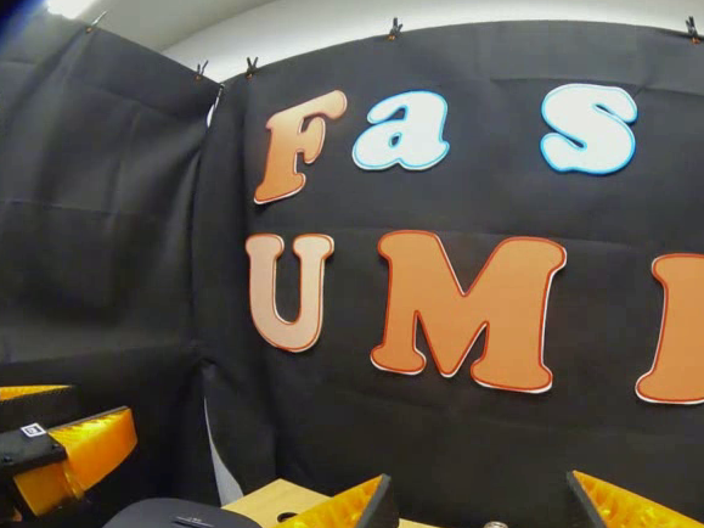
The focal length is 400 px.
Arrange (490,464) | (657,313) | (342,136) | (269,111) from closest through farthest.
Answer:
1. (657,313)
2. (490,464)
3. (342,136)
4. (269,111)

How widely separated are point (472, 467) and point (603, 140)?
2.582ft

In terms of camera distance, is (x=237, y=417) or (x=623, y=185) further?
(x=237, y=417)

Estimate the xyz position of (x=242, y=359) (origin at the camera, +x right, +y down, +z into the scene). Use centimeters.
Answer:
(-34.4, 30.7, 111.5)

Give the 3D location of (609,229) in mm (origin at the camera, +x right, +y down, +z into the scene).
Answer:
(443, -82, 571)

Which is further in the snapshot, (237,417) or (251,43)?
(251,43)

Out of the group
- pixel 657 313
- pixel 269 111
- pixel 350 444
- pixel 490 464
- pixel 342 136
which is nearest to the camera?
pixel 657 313

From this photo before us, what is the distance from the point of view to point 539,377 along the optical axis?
60.1 centimetres

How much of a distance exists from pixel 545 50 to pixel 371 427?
1.04 metres

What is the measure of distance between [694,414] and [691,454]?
0.10 metres

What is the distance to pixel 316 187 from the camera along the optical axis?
3.068 ft

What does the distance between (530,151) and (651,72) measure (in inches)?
14.36

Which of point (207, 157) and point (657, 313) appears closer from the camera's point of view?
point (657, 313)

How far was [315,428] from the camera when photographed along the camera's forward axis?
87.5 cm

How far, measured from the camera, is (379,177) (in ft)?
2.76

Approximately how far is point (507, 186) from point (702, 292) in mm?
431

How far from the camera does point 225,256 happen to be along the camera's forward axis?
1.13 metres

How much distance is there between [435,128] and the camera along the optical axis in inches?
30.74

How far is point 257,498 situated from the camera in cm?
75.2

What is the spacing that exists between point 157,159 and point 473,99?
951 mm

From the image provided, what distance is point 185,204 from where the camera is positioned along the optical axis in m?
1.20

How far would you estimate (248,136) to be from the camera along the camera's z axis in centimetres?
110.4

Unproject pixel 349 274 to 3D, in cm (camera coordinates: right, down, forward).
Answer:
(-0.6, 2.5, 84.9)
